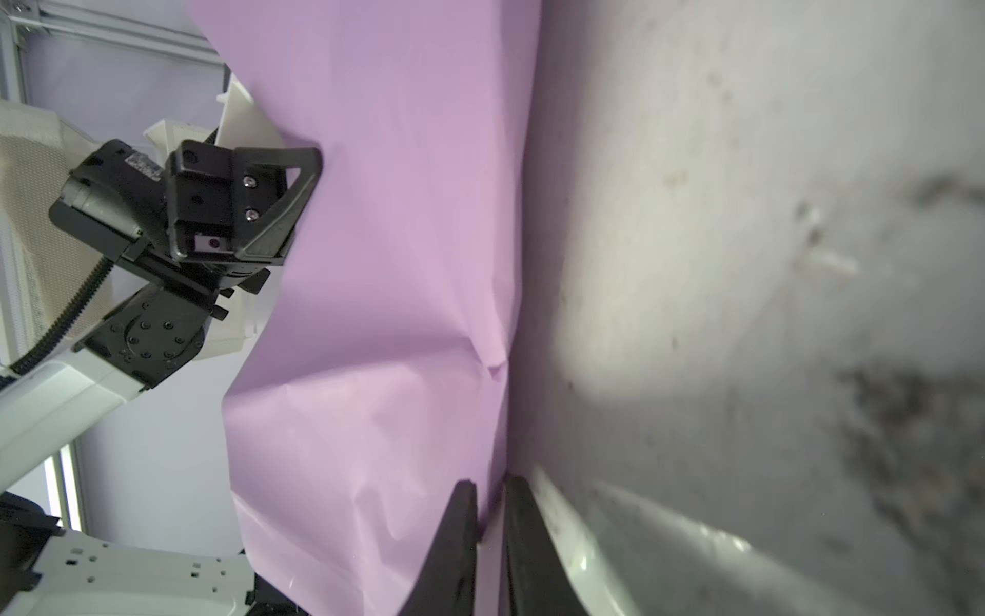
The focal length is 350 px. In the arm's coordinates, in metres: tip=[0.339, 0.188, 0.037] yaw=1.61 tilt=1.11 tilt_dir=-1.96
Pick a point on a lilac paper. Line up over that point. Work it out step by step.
Lilac paper: pixel (364, 407)
Where the gripper would land: (542, 473)
Offset right in the picture ≈ -0.052 m
Offset up in the picture ≈ 0.010 m
Picture right, in the arm's axes = (cos(yaw), sin(yaw)) = (cos(1.61), sin(1.61)) = (-0.039, 0.999)
Picture up, in the arm's axes = (-sin(yaw), cos(yaw)) = (-0.999, -0.039)
Move = offset right · picture right + offset up · picture up = -0.052 · (-0.039, 0.999) + 0.010 · (-0.999, -0.039) = (-0.008, -0.052) m
Target = tip + move = (0.339, 0.188) + (-0.008, -0.052) = (0.331, 0.136) m
Length of the move = √((-0.008)² + (-0.052)²) = 0.053 m
Lined up before moving (within 0.02 m)? 0.053 ≥ 0.02, so no
